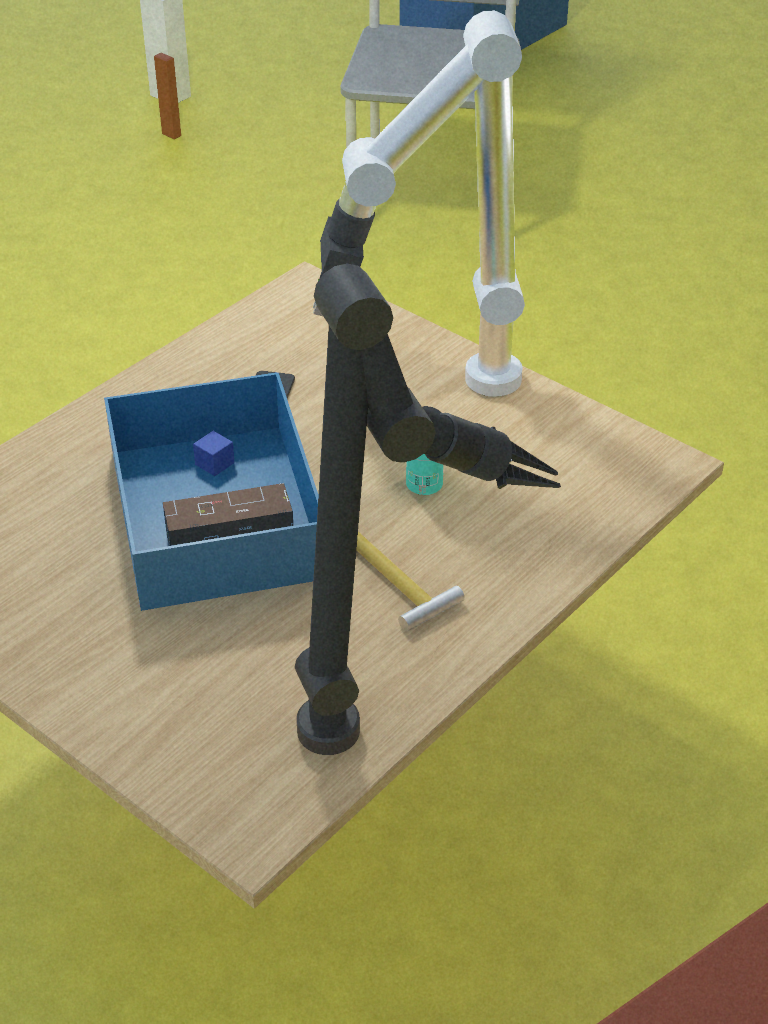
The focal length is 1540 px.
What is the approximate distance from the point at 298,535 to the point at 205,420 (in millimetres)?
409

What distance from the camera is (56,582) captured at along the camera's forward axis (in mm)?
2440

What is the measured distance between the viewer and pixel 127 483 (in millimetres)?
2616

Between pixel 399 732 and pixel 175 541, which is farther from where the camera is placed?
pixel 175 541

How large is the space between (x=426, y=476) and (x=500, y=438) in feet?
2.05

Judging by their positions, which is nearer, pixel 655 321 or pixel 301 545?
pixel 301 545

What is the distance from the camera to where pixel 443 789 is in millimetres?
2885

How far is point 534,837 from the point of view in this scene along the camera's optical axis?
280.2 cm

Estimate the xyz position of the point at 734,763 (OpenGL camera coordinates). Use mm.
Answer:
(667, -479, -2930)

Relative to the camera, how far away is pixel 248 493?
2.49 meters

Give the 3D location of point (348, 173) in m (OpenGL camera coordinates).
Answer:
(-0.057, 0.543, -2.469)

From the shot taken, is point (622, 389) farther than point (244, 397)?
Yes

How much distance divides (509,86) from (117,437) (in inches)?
34.78

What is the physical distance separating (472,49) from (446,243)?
1.96m

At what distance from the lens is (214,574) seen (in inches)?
93.68

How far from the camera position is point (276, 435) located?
2.71 m

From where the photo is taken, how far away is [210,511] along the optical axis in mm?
2453

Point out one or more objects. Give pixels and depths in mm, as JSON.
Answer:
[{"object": "hammer", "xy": [409, 588], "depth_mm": 2395}]
